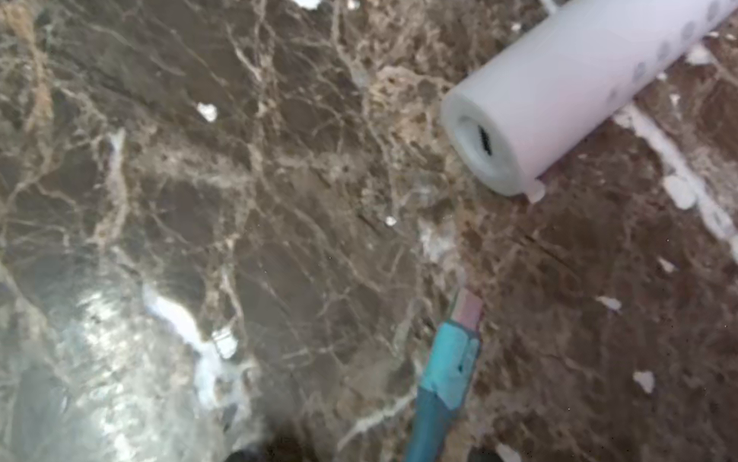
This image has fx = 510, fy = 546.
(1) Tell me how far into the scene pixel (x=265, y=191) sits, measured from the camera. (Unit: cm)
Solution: About 11.5 cm.
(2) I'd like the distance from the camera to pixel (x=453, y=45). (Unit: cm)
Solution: About 12.4 cm.
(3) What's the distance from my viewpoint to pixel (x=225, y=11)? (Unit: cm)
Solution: About 12.1 cm.
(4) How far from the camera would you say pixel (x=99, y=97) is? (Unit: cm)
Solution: About 11.6 cm.
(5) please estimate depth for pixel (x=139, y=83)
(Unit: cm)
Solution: About 11.7 cm.
